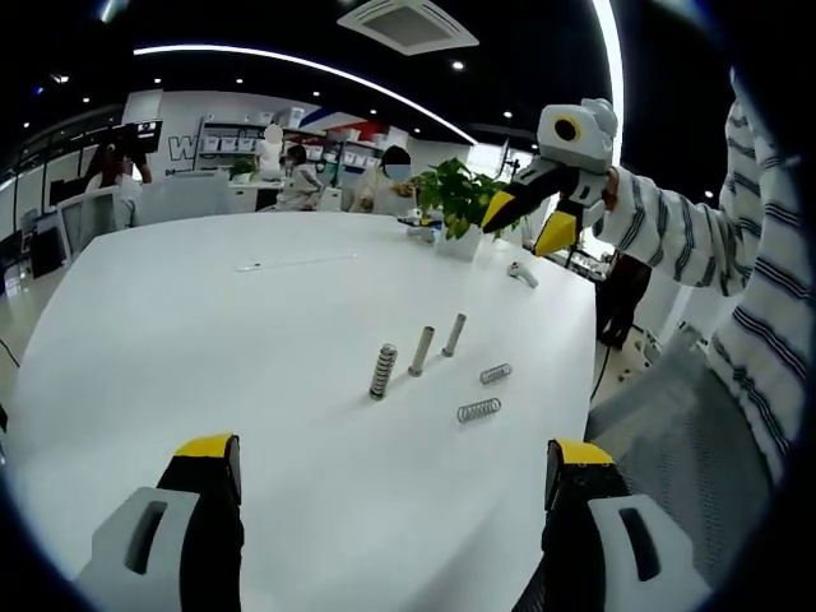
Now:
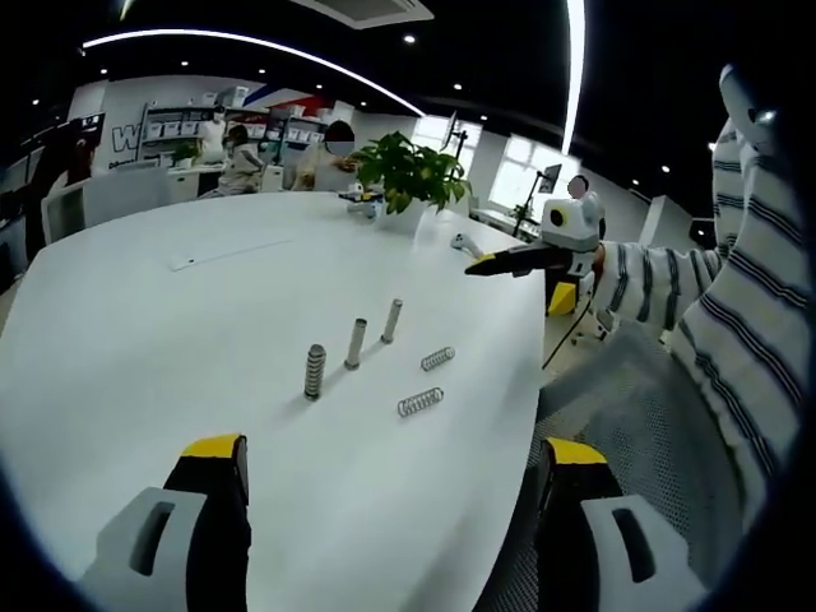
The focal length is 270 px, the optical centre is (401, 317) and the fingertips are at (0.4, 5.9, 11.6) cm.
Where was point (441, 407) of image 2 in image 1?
[497, 417]
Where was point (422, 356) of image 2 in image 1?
[482, 369]
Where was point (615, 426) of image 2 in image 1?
[657, 447]
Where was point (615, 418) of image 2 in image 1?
[657, 439]
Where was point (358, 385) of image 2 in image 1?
[420, 391]
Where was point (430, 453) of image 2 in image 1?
[485, 458]
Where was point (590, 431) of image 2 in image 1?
[632, 453]
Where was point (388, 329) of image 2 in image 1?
[450, 342]
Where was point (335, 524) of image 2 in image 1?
[385, 525]
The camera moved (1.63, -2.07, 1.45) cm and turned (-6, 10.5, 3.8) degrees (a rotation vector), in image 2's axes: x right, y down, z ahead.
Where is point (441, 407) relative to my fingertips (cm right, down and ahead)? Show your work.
Match in image 1: (497, 417)
Lens distortion: too large to triangulate
Estimated depth ~ 27.0 cm
Right of the camera ~ 4.2 cm
Down from the camera ~ 9.4 cm
Offset = (right, down, depth) - fingertips = (4.2, 9.4, 27.0) - (0.4, 5.9, 11.6) = (3.8, 3.5, 15.4) cm
Would the fingertips close on that exact spot? no
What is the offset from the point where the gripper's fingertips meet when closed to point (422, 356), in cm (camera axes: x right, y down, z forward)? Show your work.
Match in image 1: (482, 369)
Lens distortion: too large to triangulate
Estimated depth ~ 33.6 cm
Right of the camera = (x - centre x) * depth / focal length = (422 - 401) * 33.6 / 270 = 2.6 cm
Down from the camera = (y - centre y) * depth / focal length = (356 - 317) * 33.6 / 270 = 4.9 cm
Offset = (right, down, depth) - fingertips = (2.6, 4.9, 33.6) - (0.4, 5.9, 11.6) = (2.2, -1.0, 22.0) cm
Would the fingertips close on that exact spot? no
